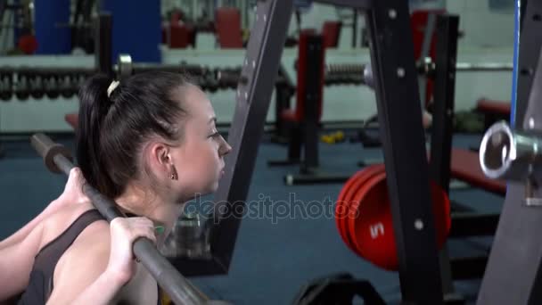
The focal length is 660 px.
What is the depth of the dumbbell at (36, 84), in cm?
383.0
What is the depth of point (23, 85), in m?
3.783
